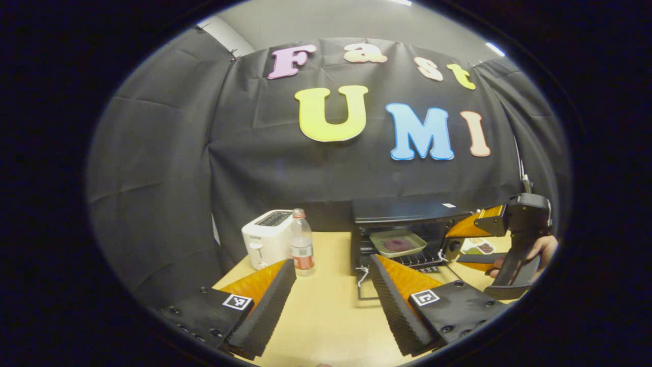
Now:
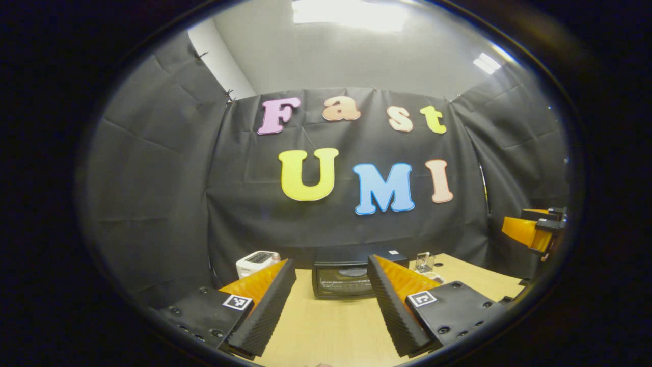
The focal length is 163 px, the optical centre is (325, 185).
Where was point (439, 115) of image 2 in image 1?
[466, 73]
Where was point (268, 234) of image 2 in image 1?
[284, 189]
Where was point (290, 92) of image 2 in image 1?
[303, 42]
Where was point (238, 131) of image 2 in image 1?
[244, 79]
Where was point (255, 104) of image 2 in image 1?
[263, 55]
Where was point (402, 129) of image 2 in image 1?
[433, 77]
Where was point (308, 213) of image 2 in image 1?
[333, 159]
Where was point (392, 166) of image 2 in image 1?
[428, 109]
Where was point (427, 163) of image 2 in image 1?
[462, 113]
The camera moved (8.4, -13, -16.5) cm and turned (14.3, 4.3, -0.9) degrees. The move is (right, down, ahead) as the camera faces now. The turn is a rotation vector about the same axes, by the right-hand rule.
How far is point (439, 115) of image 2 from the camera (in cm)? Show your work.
Same point in image 1: (466, 73)
Lens distortion: too large to triangulate
Depth ≈ 106.7 cm
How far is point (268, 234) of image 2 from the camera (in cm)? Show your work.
Same point in image 1: (284, 189)
Lens distortion: too large to triangulate
Depth ≈ 88.9 cm
